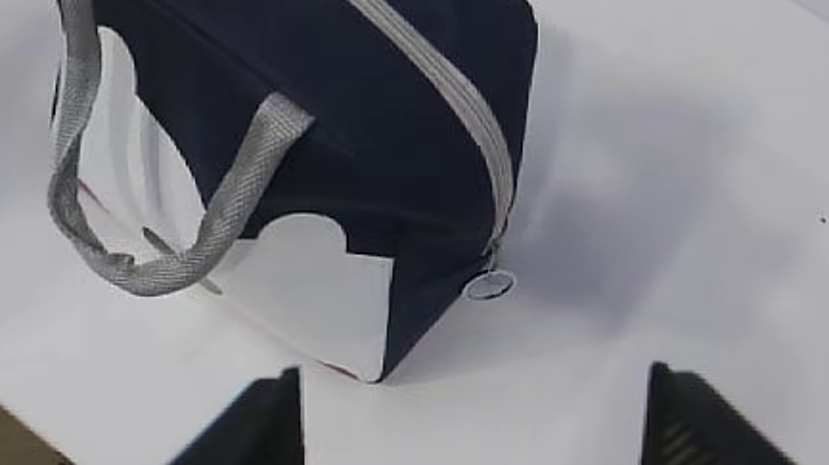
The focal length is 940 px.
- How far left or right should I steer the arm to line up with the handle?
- 2.6 inches left
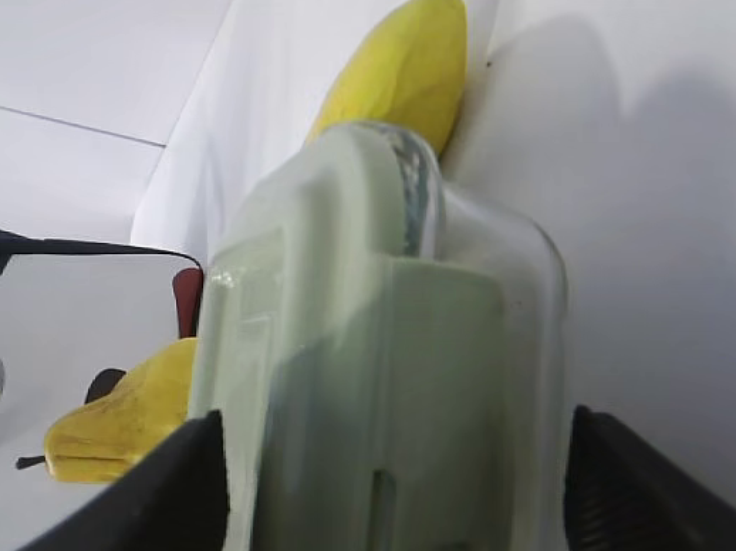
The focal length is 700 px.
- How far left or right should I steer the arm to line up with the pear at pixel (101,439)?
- 4.5 inches left
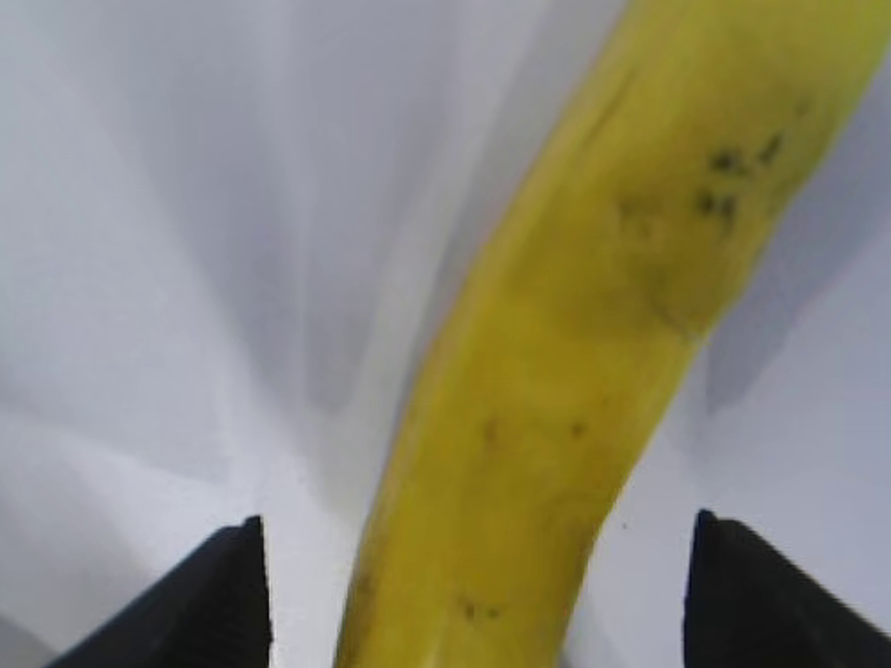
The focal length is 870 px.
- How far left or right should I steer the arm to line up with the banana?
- 1.1 inches right
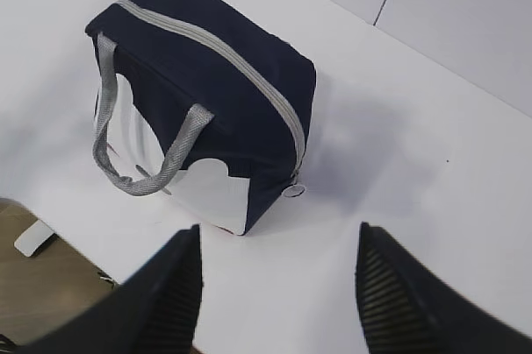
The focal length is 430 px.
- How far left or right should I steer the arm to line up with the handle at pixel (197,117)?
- 2.4 inches left
